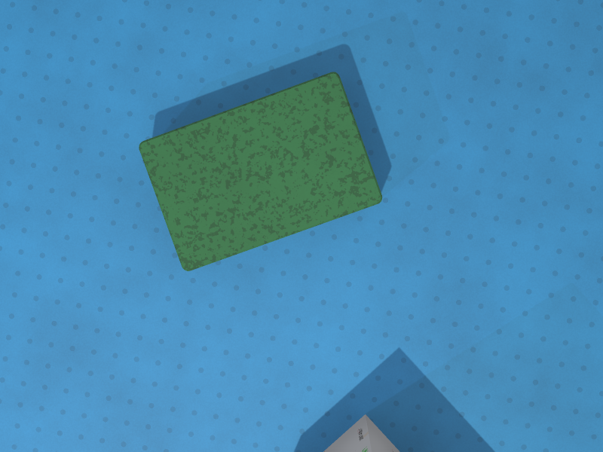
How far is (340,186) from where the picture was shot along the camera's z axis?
15.96 inches

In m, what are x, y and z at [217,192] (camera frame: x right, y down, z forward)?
(-0.044, -0.017, 0.408)

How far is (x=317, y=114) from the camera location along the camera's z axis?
0.404 meters

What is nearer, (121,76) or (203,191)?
(203,191)

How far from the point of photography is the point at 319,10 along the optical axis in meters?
0.429

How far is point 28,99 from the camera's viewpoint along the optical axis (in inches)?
17.19

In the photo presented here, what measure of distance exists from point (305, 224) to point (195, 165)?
65mm

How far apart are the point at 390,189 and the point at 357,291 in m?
0.060

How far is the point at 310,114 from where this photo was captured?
15.91 inches

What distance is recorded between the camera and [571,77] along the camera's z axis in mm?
426

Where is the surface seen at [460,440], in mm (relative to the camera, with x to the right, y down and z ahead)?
(89, 119, 437)

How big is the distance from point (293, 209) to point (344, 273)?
53 millimetres

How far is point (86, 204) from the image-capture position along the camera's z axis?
43.8 cm

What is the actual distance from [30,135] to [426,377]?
0.259 meters

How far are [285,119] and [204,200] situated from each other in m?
0.059

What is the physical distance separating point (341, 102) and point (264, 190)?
6.0 cm

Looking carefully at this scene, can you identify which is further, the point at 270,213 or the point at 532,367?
the point at 532,367

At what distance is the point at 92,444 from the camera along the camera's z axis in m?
0.444

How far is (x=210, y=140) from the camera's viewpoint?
407 mm

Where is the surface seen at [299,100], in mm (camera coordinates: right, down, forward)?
(-1, -65, 404)
